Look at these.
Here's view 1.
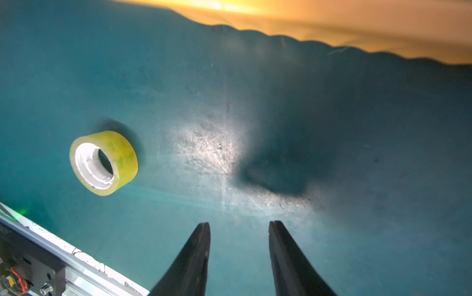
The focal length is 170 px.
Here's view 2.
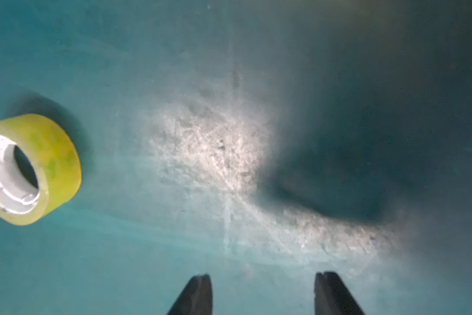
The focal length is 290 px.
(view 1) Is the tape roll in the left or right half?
Left
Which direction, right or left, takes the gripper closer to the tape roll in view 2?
Left
